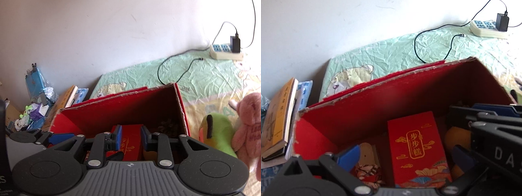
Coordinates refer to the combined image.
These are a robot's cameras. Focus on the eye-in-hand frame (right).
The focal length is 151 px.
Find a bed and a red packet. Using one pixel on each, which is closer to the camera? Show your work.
Bed: pixel (443, 45), depth ~ 45.8 cm
Red packet: pixel (415, 148), depth ~ 22.7 cm
Depths: 22.7 < 45.8
Closer to the camera: red packet
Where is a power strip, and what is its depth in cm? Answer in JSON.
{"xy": [486, 28], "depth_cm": 45.2}
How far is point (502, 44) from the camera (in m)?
0.44
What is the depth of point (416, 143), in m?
0.23
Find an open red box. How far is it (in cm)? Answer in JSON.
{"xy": [370, 104], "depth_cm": 22.5}
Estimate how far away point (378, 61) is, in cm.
44.9
